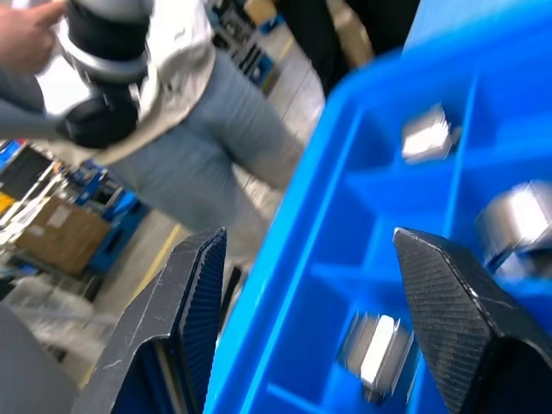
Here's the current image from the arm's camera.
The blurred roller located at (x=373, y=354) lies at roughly 12.4 cm from the camera.
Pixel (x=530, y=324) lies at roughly 6.0 cm from the camera.
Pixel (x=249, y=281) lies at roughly 14.5 cm from the camera.
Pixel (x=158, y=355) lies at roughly 6.1 cm from the camera.
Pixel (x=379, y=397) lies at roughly 12.4 cm from the camera.
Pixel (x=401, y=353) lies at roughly 12.4 cm from the camera.
